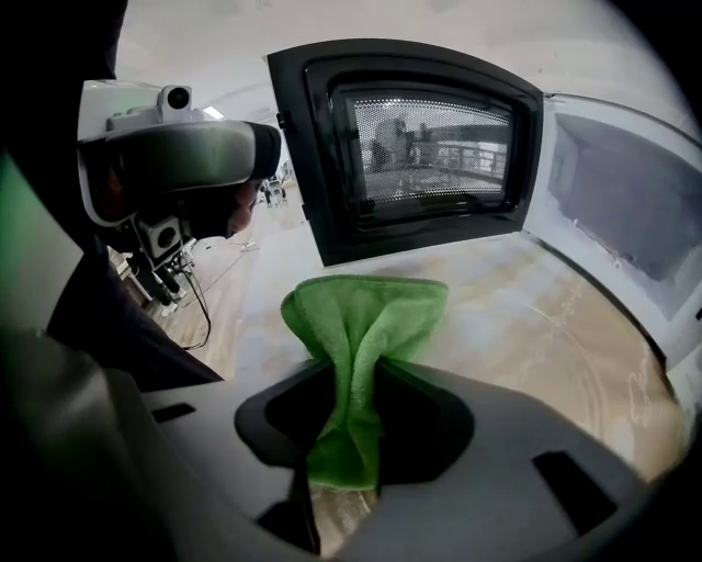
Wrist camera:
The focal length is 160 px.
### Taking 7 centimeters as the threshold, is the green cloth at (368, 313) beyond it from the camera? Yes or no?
yes

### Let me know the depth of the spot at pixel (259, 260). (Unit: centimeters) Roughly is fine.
about 30 centimeters

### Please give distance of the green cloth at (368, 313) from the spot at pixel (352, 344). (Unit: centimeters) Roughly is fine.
about 2 centimeters

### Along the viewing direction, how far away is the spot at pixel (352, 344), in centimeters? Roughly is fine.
about 10 centimeters

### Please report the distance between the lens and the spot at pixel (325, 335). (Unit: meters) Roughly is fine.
about 0.10 meters

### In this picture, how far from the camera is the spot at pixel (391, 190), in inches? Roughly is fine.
about 7 inches

